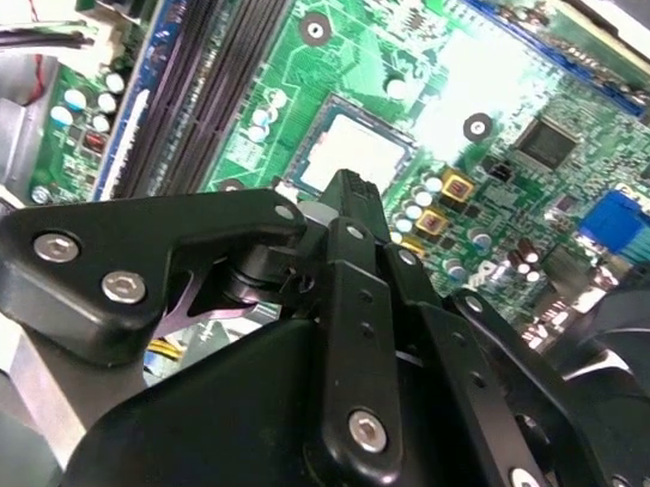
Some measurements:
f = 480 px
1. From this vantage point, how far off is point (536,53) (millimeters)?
approximately 176 mm
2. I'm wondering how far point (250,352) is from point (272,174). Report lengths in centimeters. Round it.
approximately 13 cm
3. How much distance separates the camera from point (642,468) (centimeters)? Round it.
approximately 9 cm
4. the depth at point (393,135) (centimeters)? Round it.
approximately 19 cm
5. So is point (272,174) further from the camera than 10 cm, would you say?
yes
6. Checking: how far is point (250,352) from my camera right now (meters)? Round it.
approximately 0.08 m
